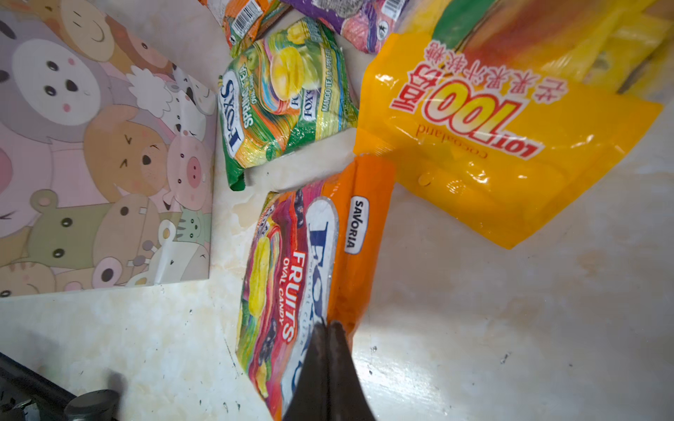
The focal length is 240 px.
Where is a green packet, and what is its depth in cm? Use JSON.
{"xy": [284, 101], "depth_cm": 20.7}
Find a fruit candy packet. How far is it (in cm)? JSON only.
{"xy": [314, 249], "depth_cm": 10.9}
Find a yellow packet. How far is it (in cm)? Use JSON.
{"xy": [499, 138], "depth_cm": 12.1}
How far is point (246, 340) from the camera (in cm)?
16.1
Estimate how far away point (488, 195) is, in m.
0.142
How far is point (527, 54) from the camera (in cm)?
11.8
